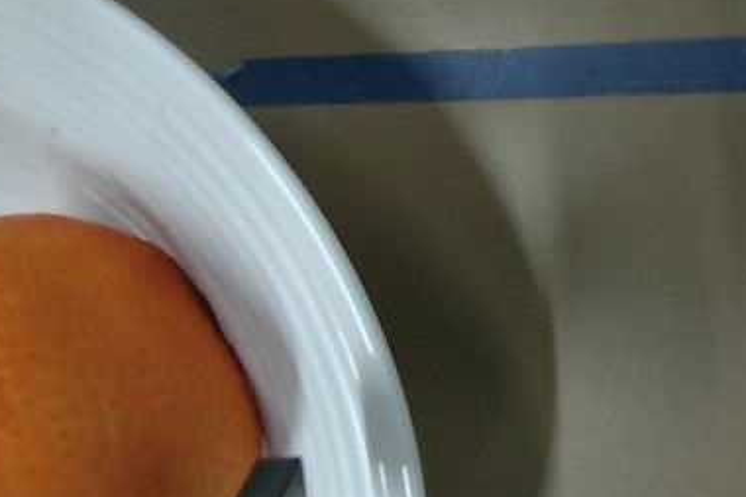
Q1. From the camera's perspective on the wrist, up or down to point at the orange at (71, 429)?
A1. Up.

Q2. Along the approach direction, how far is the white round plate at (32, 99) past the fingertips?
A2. 1.6cm.

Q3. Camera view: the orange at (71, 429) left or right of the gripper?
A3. Left.

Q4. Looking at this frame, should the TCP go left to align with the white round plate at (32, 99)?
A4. Yep.

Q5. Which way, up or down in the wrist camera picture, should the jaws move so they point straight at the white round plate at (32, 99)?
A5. Up.

